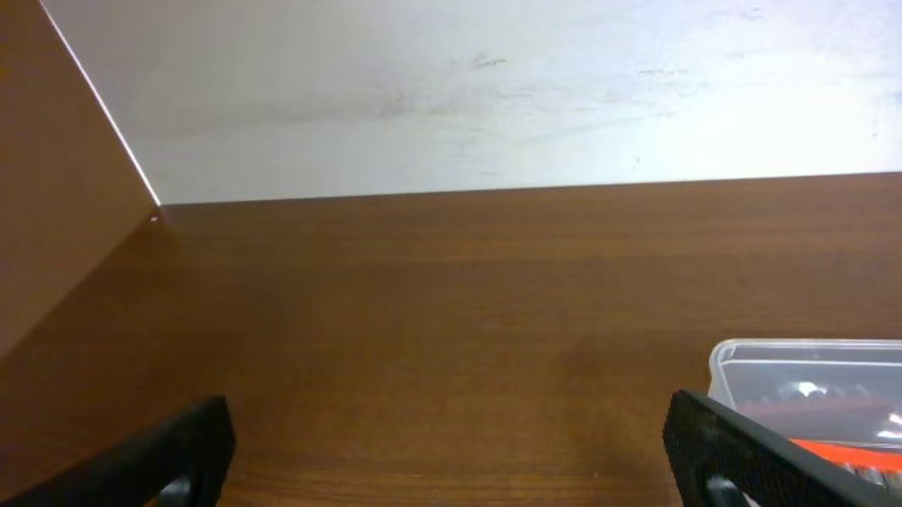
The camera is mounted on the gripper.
Are my fingertips within 20 cm of the container located at (815, 387)? Return JSON. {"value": false}
